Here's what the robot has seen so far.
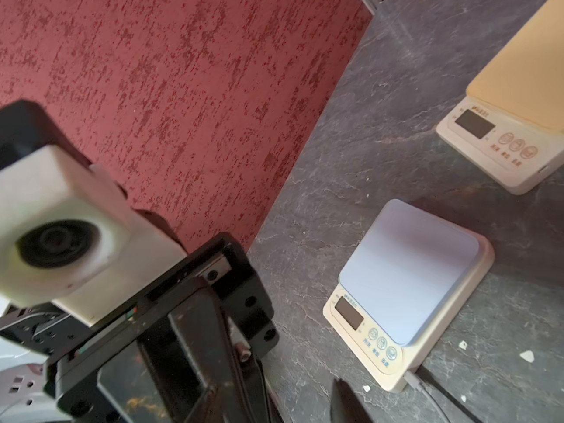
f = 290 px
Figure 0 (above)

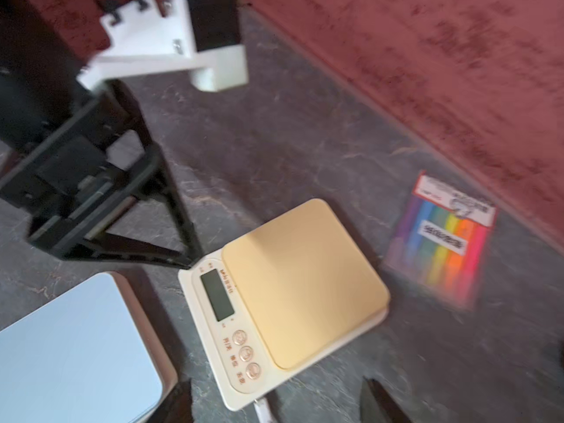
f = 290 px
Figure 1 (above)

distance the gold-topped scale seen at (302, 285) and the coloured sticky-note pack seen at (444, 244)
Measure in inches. 6.6 in
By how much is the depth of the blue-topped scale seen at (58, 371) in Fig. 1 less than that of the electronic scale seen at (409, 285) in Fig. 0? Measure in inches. 2.7 in
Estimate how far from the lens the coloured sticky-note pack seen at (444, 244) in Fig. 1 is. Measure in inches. 12.7 in
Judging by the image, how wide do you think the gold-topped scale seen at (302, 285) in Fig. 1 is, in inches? 6.9 in
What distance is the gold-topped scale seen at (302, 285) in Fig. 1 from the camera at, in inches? 11.1 in
